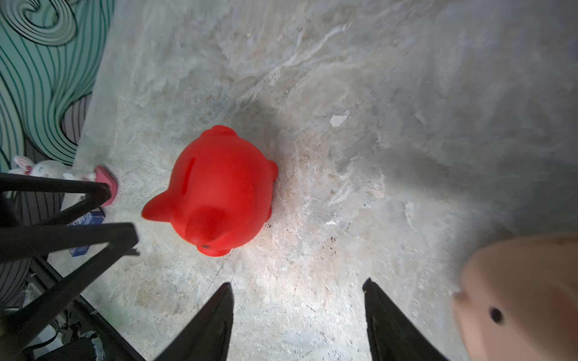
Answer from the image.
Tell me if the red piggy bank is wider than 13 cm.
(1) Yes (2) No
(2)

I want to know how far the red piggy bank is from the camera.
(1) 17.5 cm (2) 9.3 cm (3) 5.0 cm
(1)

